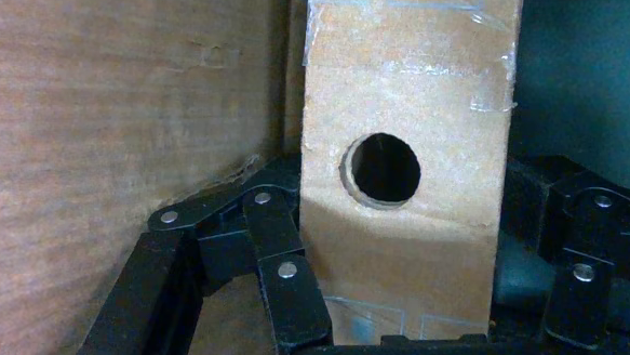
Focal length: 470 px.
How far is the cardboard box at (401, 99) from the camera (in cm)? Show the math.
Physical size ≈ 5.3 cm
Edges: (303, 94), (514, 105)
Apparent size = √((514 - 303)² + (105 - 94)²) = 211 px
Distance = focal length · physical size / apparent size = 470 · 5.3 / 211 = 11.8 cm
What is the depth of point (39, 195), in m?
0.091
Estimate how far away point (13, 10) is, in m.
0.083
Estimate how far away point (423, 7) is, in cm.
11.4
